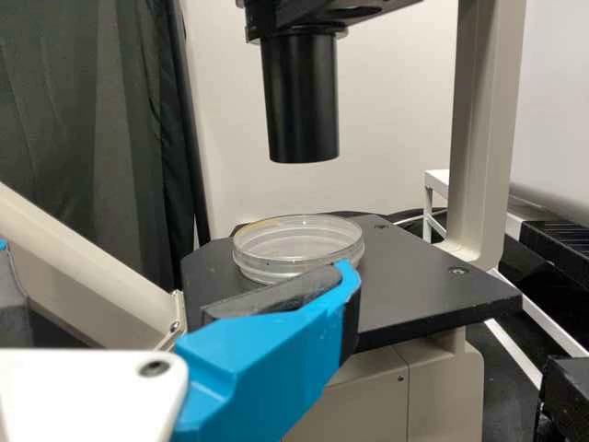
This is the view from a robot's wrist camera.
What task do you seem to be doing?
Placing or picking up a clear dish
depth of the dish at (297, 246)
273 mm.
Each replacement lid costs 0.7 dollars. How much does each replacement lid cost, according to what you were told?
0.7 dollars
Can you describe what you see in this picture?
A blue and black gripper is in front of a clear round dish on the black stage of a microscope-like instrument, with a dark curtain and pale walls behind.
